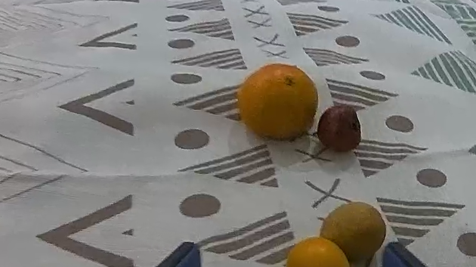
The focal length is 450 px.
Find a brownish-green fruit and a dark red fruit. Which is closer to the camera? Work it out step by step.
Brownish-green fruit: at (354, 228), depth ≈ 17.6 cm
Dark red fruit: at (338, 130), depth ≈ 22.7 cm
Depths: 17.6 < 22.7
Closer: brownish-green fruit
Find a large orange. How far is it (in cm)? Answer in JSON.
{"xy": [278, 101], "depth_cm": 22.0}
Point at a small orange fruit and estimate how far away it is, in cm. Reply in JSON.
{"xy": [319, 266], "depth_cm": 16.2}
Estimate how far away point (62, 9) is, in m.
0.321
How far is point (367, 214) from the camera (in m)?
0.181
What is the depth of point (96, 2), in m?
0.336
